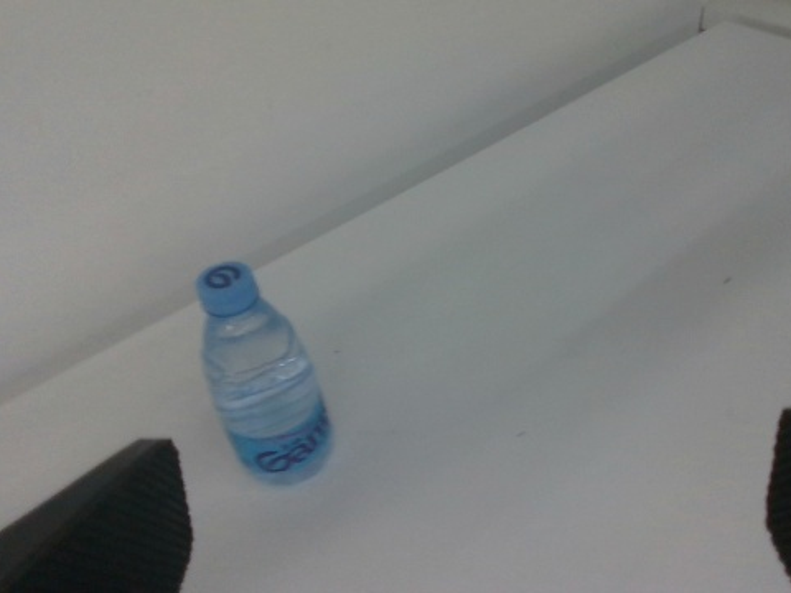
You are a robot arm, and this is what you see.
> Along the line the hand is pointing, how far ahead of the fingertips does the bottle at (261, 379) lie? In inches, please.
About 11.3 in, forward only.
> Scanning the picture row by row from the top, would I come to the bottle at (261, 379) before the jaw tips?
Yep.
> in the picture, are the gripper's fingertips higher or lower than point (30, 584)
In the picture, the gripper's fingertips appear higher than point (30, 584).
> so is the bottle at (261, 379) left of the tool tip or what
Yep.
